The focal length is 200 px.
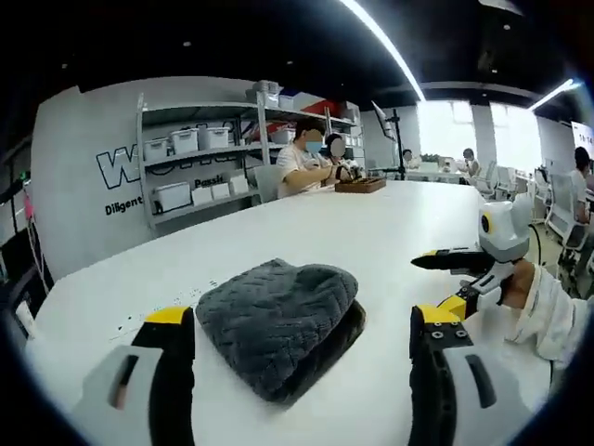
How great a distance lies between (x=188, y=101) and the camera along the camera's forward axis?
2.016 m

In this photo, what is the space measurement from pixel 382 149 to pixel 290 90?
341.9 cm

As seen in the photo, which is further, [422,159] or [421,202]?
[422,159]

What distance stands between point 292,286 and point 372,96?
5.708m

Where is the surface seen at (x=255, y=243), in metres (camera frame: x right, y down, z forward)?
(-0.129, 0.060, 0.553)

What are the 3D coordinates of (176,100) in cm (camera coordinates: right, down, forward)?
(-167.5, -165.3, 187.9)

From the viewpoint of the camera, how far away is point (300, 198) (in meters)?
1.188

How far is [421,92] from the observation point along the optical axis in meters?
3.299

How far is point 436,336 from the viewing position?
0.063 metres

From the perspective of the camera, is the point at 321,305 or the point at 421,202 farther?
the point at 421,202

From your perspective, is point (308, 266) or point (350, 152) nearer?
point (308, 266)

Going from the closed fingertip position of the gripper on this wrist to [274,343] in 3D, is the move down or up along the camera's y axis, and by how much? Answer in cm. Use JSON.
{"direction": "down", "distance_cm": 5.7}

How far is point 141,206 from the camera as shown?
1806 mm

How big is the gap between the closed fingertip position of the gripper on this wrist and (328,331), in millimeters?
79

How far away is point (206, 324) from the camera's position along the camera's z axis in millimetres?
204

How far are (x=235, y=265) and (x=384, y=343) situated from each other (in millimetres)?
358

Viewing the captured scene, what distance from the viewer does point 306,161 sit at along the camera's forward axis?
4.828ft

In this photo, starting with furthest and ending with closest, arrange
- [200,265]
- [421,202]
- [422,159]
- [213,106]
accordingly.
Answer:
[422,159], [213,106], [421,202], [200,265]

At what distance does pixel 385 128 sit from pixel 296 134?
862mm

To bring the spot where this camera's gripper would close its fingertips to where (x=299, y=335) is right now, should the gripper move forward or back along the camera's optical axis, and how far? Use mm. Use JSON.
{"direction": "forward", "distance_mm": 35}

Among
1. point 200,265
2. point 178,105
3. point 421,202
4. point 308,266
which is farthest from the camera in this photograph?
point 178,105

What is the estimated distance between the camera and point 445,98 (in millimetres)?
3498

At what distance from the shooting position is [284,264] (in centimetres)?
30.2

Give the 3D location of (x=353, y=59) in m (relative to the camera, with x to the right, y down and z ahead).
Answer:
(0.936, -2.900, 2.504)

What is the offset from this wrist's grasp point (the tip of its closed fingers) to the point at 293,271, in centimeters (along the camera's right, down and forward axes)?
(-0.7, 1.7, 14.3)

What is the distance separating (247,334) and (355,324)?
12.3 cm

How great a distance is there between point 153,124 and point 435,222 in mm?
2804
